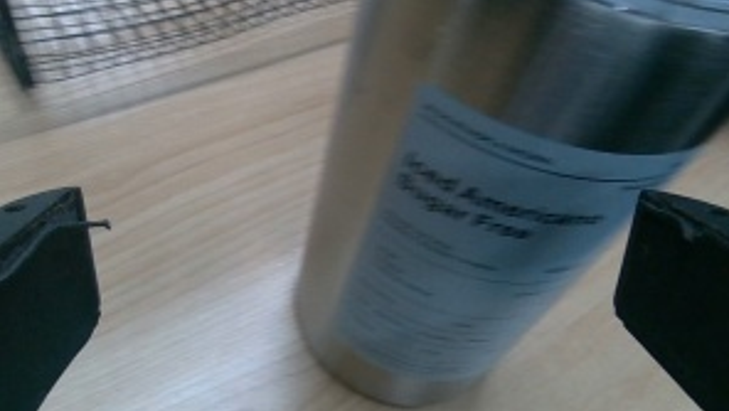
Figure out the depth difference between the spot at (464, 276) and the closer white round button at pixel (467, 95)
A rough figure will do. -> There isn't a white round button in this view.
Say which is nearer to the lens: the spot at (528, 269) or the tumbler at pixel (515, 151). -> The tumbler at pixel (515, 151)
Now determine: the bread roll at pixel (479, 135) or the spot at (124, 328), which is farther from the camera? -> I'd need a view that shows the bread roll, and this one doesn't.
